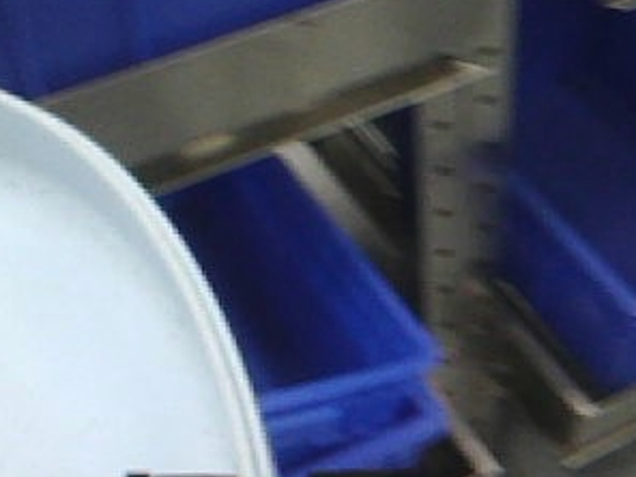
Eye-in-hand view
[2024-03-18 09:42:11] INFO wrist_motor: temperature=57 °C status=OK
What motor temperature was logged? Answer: The logged wrist motor temperature was 57 °C.
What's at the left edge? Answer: A pale, round-edged object
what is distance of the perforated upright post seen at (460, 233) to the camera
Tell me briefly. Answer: The perforated upright post seen at (460, 233) sits about 95.9 centimetres away.
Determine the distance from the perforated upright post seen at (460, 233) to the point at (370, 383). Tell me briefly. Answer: It comes to 16.9 centimetres.
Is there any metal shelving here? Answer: Yes, a metal rack
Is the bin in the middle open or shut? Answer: Open
